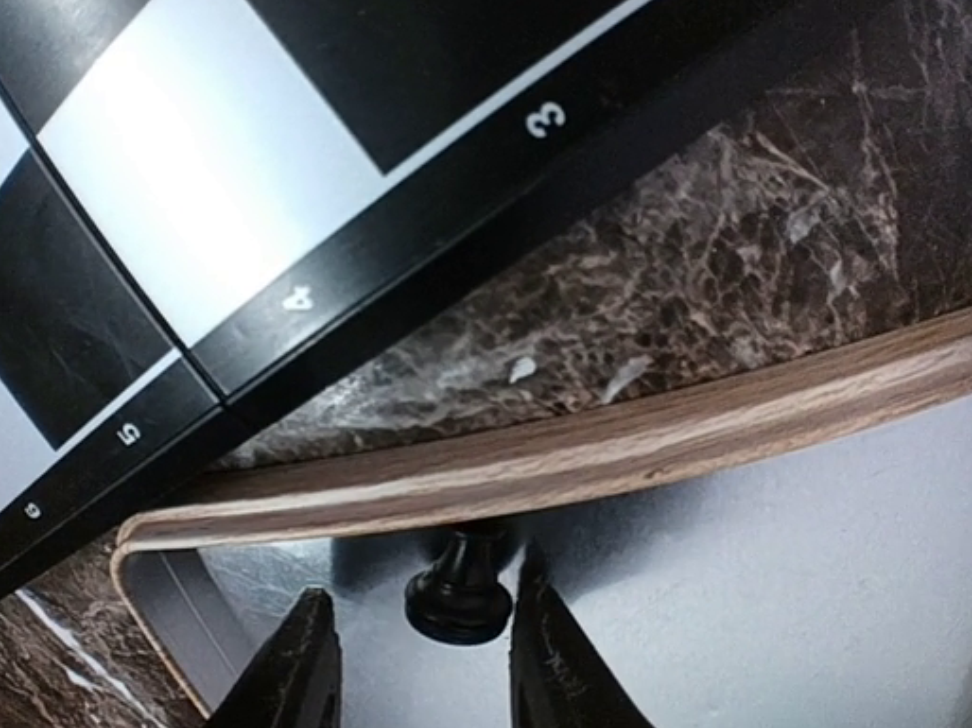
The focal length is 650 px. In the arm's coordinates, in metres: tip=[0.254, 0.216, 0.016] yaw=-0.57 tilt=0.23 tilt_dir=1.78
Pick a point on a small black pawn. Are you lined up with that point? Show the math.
Small black pawn: pixel (460, 606)
Going straight down, the gripper lands at: (425, 616)
Offset right in the image ≈ 0.007 m
Offset up in the image ≈ 0.010 m
Image right, in the arm's axes = (cos(yaw), sin(yaw)) = (cos(-0.57), sin(-0.57)) = (0.842, -0.540)
Image up, in the arm's axes = (-sin(yaw), cos(yaw)) = (0.540, 0.842)
Move = offset right × image right + offset up × image up = 0.007 × (0.842, -0.540) + 0.010 × (0.540, 0.842) = (0.011, 0.005) m
New position = tip + move = (0.254, 0.216) + (0.011, 0.005) = (0.265, 0.221) m
Length of the move = √(0.011² + 0.005²) = 0.012 m
Lined up (within 0.02 m)? 0.012 < 0.02, so yes
